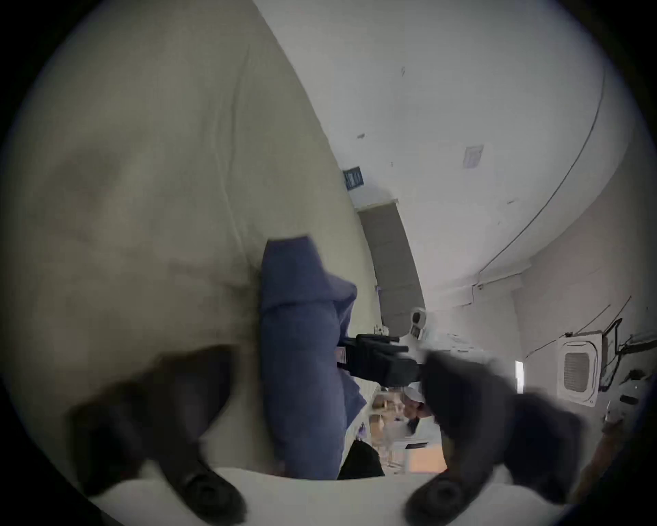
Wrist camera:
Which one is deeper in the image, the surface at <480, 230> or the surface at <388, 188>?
surface at <480, 230>

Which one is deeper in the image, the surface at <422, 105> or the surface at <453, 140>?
surface at <453, 140>

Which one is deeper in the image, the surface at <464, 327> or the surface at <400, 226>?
surface at <464, 327>

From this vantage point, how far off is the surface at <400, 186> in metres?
1.30

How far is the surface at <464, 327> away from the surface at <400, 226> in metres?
5.08

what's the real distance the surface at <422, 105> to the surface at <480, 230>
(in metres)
1.99

